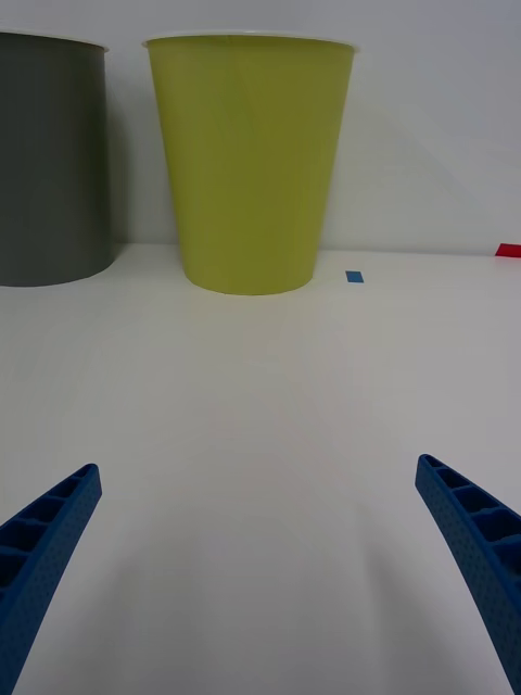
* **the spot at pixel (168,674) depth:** 16 centimeters
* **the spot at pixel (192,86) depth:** 35 centimeters
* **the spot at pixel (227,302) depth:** 44 centimeters
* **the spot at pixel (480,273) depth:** 54 centimeters
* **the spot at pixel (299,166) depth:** 40 centimeters
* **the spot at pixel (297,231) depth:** 44 centimeters
